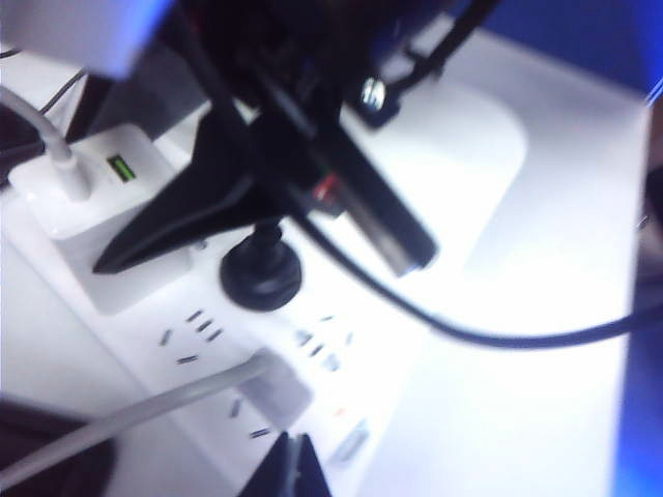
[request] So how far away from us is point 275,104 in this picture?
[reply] about 128 millimetres
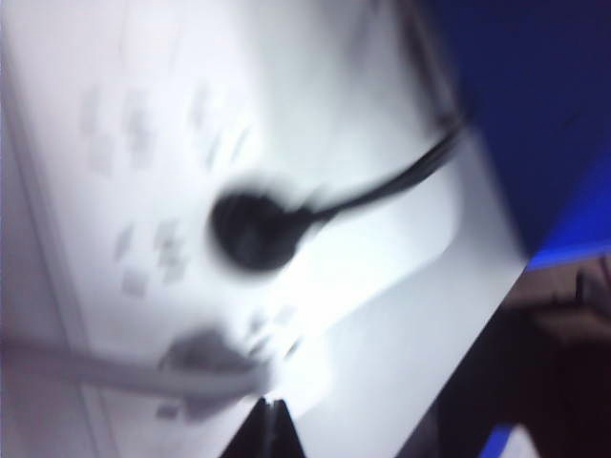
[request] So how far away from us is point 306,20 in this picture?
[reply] about 248 millimetres
